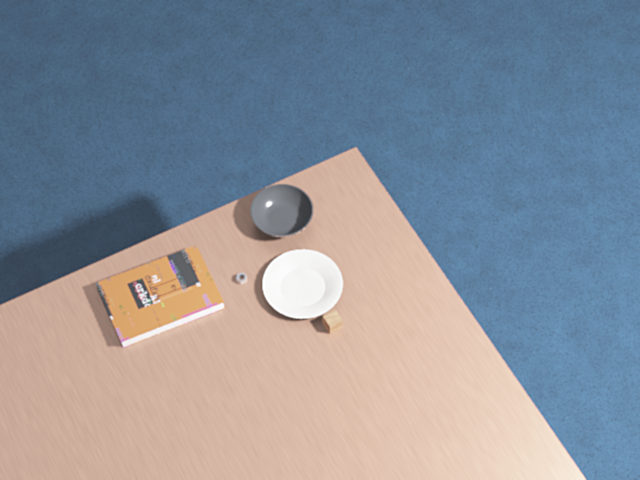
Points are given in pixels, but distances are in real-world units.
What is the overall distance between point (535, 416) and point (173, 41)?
175.8 centimetres

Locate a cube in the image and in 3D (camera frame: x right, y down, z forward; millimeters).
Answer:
(332, 321), at (24, 156, 2774)

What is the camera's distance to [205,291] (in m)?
2.815

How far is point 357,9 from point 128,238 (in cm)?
96.3

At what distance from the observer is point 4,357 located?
108.79 inches

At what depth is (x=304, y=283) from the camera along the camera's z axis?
284.8cm

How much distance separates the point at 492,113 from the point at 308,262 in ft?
3.824

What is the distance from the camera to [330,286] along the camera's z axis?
9.310 feet

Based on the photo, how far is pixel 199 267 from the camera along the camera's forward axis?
9.333ft

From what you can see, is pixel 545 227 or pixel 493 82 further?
pixel 493 82

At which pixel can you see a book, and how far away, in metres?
(159, 296), 2.809 metres

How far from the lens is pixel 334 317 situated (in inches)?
109.39

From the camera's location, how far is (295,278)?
2854 millimetres

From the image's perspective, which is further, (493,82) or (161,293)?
(493,82)

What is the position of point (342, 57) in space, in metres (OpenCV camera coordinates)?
(0.062, -0.500, 3.960)

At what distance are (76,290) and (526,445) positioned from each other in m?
0.922

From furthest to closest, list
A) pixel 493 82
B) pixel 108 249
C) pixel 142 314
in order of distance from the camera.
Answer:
1. pixel 493 82
2. pixel 108 249
3. pixel 142 314

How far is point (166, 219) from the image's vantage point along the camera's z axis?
3.674 metres

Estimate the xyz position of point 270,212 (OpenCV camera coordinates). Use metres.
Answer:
(-0.101, -0.056, 2.938)
